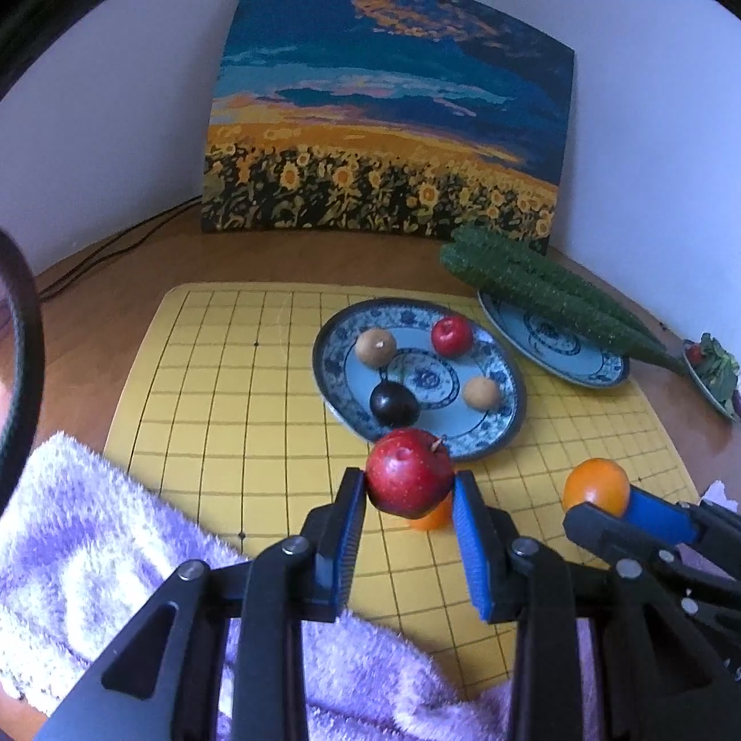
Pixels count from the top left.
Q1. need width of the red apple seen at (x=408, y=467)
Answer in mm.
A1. roughly 29 mm

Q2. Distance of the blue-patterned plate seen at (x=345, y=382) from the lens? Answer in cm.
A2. 21.8 cm from the camera.

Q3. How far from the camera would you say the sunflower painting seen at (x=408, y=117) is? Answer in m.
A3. Around 0.328 m.

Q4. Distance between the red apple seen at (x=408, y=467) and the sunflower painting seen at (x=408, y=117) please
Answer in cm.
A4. Around 41.6 cm, point to point.

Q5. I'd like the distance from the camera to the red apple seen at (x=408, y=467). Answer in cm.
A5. Somewhere near 10.7 cm.

